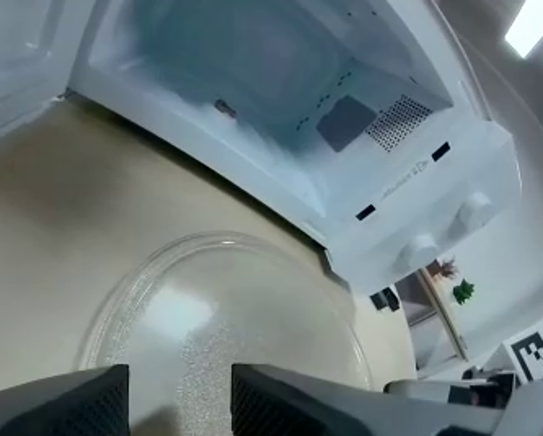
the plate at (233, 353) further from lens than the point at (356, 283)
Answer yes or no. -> No.
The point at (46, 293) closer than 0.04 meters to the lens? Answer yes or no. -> No.
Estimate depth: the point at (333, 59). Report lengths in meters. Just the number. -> 0.421
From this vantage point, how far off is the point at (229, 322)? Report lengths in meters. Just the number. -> 0.162
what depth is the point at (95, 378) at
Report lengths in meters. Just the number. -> 0.060
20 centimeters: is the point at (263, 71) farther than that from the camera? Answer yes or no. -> Yes.
